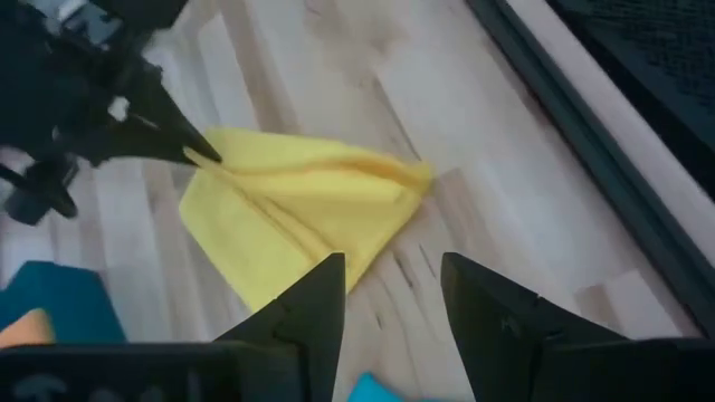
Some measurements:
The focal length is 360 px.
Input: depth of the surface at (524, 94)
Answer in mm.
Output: Depth: 275 millimeters.
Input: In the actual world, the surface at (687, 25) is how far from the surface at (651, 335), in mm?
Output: Approximately 466 millimeters.
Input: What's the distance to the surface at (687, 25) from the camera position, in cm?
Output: It's 46.3 centimeters away.
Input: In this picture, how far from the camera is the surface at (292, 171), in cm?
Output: Maybe 30.2 centimeters.
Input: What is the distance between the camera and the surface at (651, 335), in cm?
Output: 21.5 centimeters, roughly.
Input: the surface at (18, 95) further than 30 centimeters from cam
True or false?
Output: False
